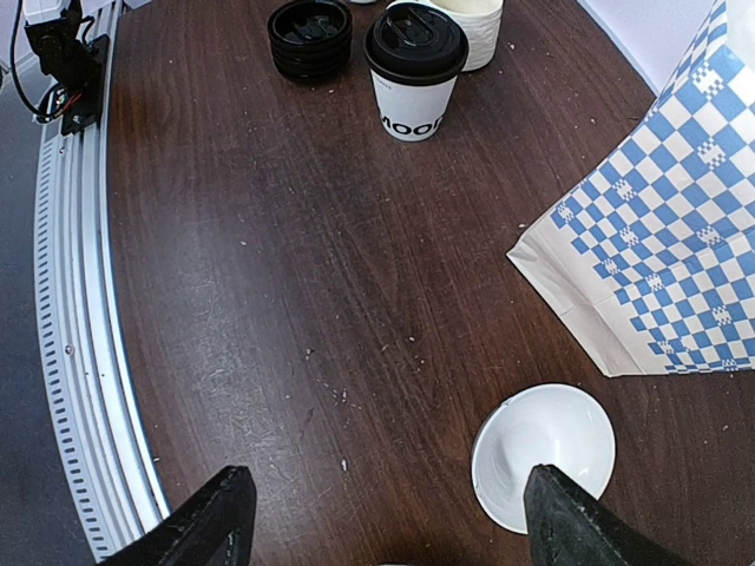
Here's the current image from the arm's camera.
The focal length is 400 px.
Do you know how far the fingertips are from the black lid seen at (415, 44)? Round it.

0.31 metres

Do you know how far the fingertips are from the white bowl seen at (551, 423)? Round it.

0.26 metres

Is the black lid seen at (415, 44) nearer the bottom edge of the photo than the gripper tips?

no

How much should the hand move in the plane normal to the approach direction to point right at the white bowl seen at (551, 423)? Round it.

right by 0.14 metres, then down by 0.15 metres

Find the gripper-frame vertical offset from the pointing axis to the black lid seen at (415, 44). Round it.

up by 0.15 metres

